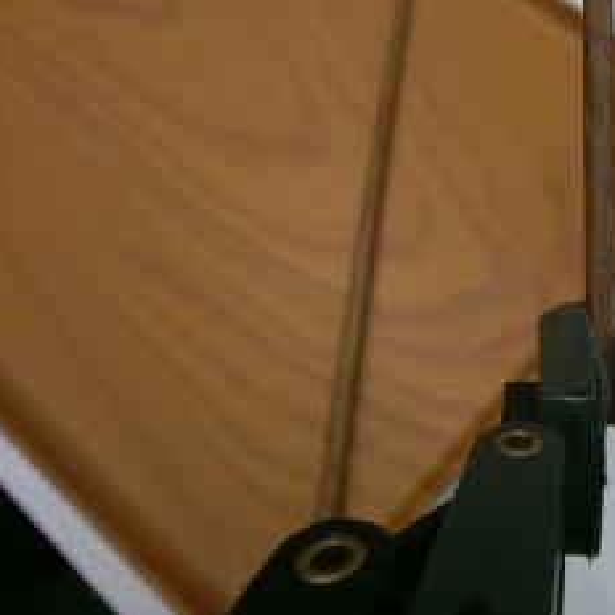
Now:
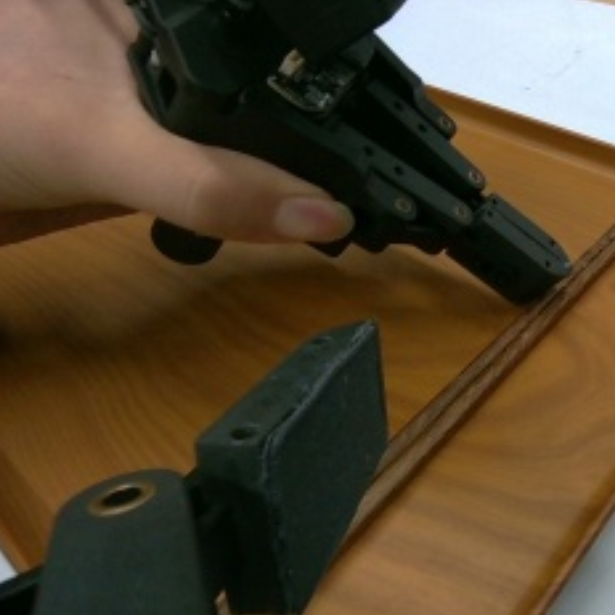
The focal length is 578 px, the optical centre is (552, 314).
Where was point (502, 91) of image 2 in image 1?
out of view
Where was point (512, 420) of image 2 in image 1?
[430, 321]
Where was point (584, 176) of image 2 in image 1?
[539, 34]
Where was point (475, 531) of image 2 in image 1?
[389, 421]
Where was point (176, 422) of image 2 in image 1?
[114, 291]
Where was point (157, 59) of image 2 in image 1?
out of view
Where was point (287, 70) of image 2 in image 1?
out of view
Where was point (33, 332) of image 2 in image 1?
out of view
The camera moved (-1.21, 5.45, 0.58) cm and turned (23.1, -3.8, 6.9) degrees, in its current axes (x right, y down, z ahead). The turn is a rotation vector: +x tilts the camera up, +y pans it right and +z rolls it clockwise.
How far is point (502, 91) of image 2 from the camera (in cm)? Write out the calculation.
Match in image 1: out of view, so can't triangulate
Estimated depth ~ 36.6 cm
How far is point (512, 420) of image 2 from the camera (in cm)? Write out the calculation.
Match in image 1: (430, 321)
Lens distortion: small
Corrected for the turn = (430, 321) rotated by (-23.1, 3.8, -6.9) degrees = (477, 581)
Parallax in y = 581 - 420 = 161 px
Pixels from centre = 581 - 314 = 267 px
Depth = (focal length * move down - pixels from centre * move ahead) / parallax = (578 * 5.45 - 267 * 0.58) / 161 = (3150.1 - 154.86) / 161 = 2995.24 / 161 = 18.6 cm
